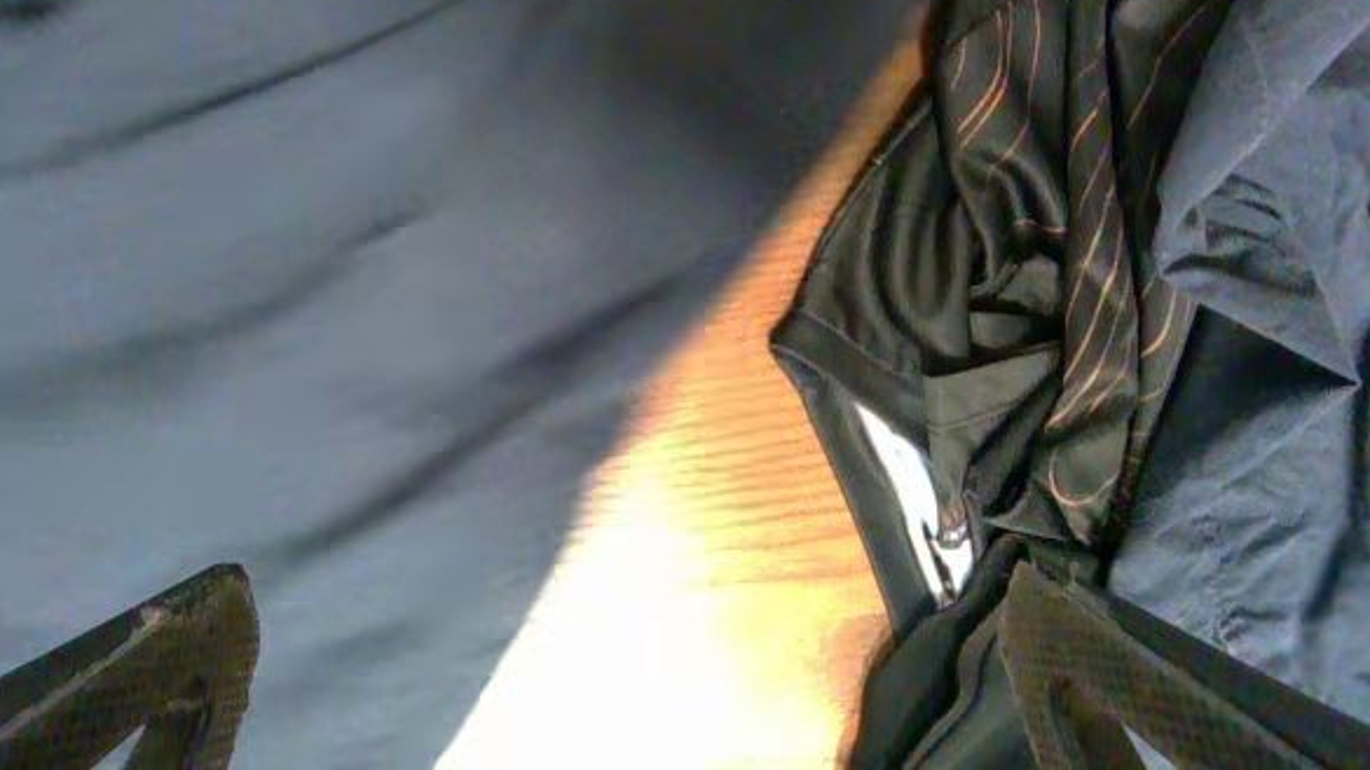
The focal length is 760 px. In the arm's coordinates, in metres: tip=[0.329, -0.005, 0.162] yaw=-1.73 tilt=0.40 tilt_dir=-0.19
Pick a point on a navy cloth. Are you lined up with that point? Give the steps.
Navy cloth: pixel (336, 186)
Where the gripper would land: (619, 429)
Error right in the image ≈ -0.098 m
Error up in the image ≈ 0.085 m
Image right, in the arm's axes = (cos(yaw), sin(yaw)) = (cos(-1.73), sin(-1.73)) = (-0.159, -0.987)
Image up, in the arm's axes = (-sin(yaw), cos(yaw)) = (0.987, -0.159)
Move = error right · image right + error up · image up = -0.098 · (-0.159, -0.987) + 0.085 · (0.987, -0.159) = (0.099, 0.083) m
Goal = tip + move = (0.329, -0.005) + (0.099, 0.083) = (0.428, 0.078) m
Distance to move = √(0.099² + 0.083²) = 0.129 m
Lined up (within 0.02 m)? 0.129 ≥ 0.02, so no
